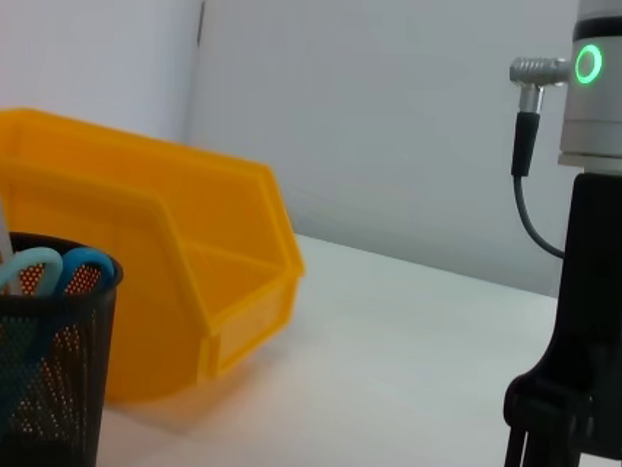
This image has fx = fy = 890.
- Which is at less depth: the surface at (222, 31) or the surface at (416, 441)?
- the surface at (416, 441)
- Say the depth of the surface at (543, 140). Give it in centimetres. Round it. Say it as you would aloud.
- eighty-three centimetres
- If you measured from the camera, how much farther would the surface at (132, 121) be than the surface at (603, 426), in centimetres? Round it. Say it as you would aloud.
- fifty-three centimetres
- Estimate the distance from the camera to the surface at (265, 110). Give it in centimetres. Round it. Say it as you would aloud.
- ninety-one centimetres
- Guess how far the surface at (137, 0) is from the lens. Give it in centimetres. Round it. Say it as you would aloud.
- seventy-eight centimetres
